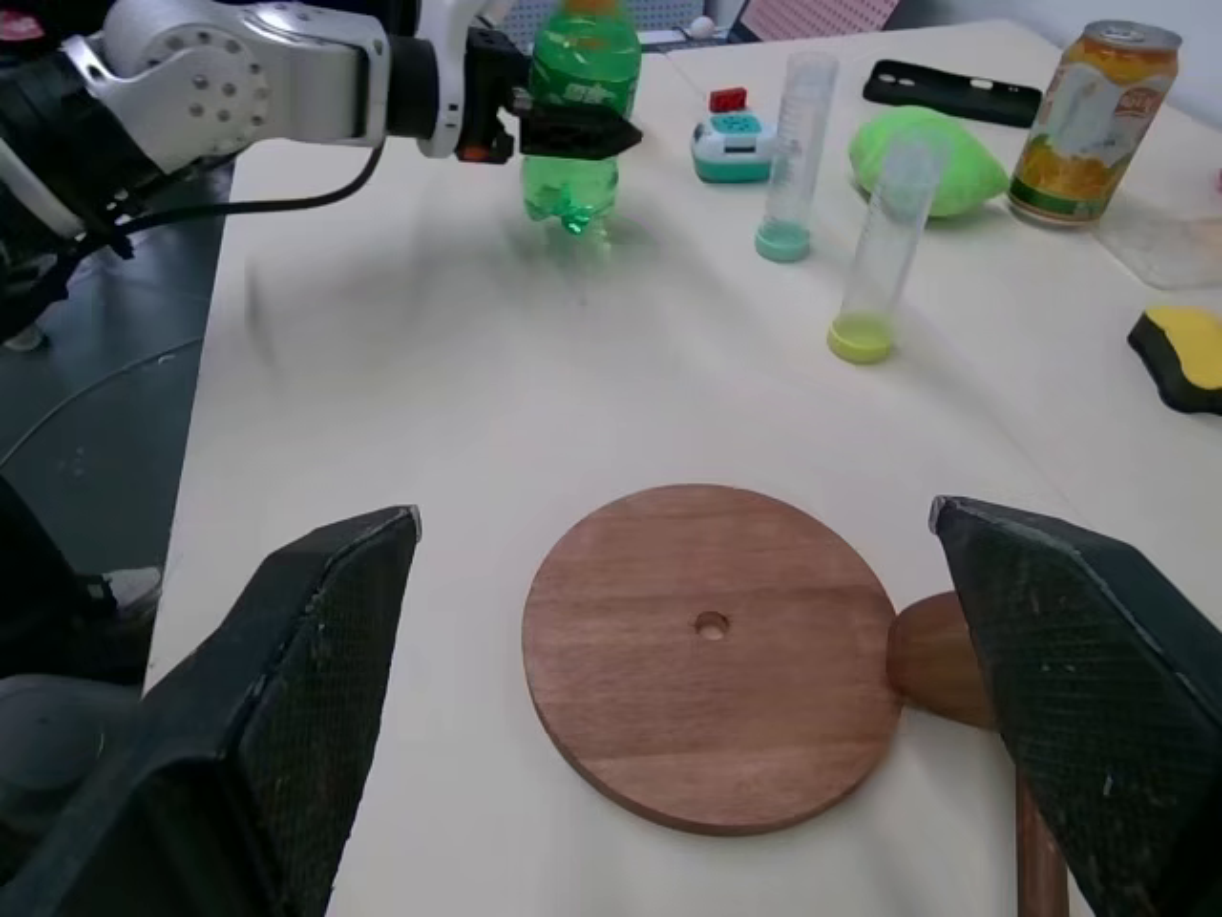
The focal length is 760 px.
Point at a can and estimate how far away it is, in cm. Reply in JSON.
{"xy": [1079, 119], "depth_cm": 46.3}
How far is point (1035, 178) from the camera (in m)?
0.499
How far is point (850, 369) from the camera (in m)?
0.405
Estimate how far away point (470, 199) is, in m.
0.525
